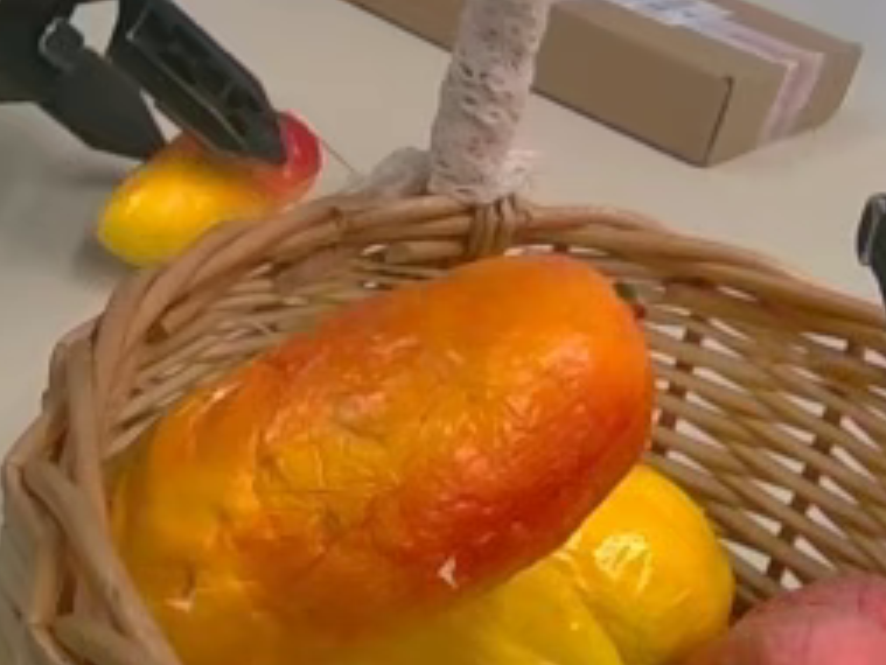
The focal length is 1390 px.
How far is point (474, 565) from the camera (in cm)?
21.5
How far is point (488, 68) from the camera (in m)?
0.29
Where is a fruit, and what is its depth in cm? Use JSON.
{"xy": [414, 446], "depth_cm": 21.6}
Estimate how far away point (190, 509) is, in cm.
21.7
